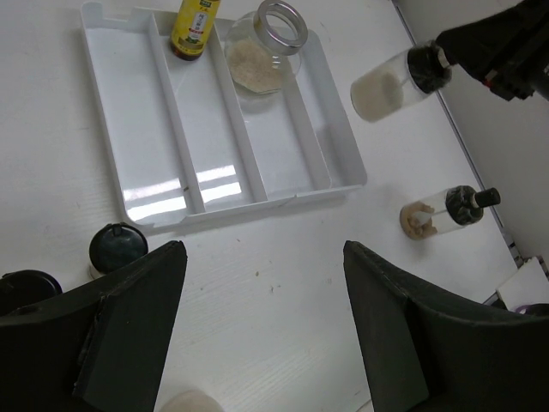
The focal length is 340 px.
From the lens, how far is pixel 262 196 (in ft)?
1.376

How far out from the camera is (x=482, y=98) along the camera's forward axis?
0.726 meters

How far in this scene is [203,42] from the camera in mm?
423

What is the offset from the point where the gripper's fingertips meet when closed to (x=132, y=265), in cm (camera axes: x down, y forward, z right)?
(0.2, -3.9, -4.2)

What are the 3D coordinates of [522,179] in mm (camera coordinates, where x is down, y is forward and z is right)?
(-66, 705, 522)

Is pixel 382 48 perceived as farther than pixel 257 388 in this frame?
Yes

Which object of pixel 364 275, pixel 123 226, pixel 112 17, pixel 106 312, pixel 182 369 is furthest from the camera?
pixel 112 17

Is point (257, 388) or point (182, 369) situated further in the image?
point (257, 388)

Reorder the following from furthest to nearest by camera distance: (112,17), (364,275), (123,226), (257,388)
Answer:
(112,17) > (257,388) > (123,226) > (364,275)

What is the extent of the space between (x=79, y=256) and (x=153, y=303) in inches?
10.21

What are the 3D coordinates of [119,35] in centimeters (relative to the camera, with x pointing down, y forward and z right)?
(-21.5, 40.8, -19.3)

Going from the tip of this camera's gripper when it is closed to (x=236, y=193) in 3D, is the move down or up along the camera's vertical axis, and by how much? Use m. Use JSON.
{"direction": "up", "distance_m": 0.038}

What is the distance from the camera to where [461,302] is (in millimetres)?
80

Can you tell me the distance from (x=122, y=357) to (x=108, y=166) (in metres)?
0.318

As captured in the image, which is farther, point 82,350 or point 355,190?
point 355,190

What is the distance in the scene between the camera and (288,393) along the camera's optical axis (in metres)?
0.380

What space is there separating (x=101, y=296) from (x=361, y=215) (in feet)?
1.533

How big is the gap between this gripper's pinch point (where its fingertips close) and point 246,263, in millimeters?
259

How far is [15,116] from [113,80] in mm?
107

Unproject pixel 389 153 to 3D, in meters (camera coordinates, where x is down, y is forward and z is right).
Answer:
(-0.102, 0.594, 0.201)

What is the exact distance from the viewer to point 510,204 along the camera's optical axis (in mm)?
735

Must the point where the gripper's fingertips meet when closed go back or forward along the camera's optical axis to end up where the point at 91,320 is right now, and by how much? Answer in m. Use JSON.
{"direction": "back", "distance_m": 0.076}

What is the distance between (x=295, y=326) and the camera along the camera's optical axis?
409mm

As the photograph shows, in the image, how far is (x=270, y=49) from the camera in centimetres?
39.7

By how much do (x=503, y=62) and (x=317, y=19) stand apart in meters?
0.387

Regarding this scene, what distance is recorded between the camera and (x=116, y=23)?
0.403 m

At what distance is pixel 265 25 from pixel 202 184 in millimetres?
198
